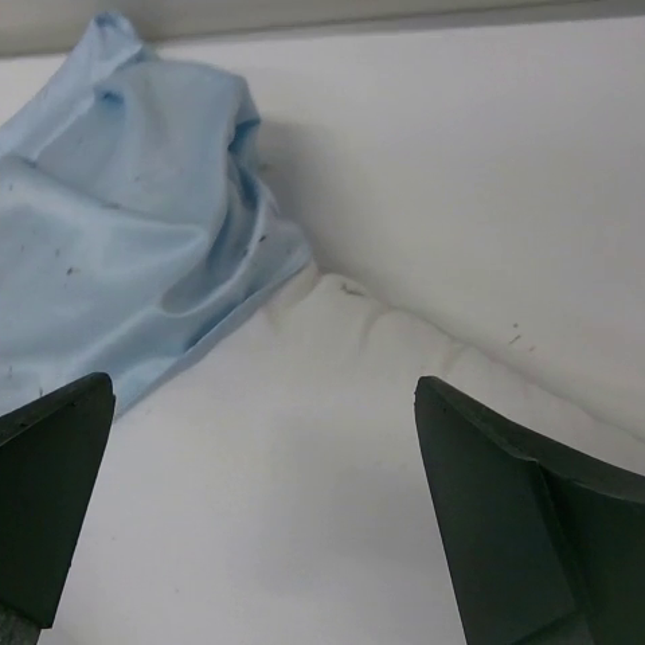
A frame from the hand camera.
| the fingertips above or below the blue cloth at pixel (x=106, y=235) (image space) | below |
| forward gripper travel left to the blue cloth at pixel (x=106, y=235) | 15cm |
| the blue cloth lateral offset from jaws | 10cm to the left |
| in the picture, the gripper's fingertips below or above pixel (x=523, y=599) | above |
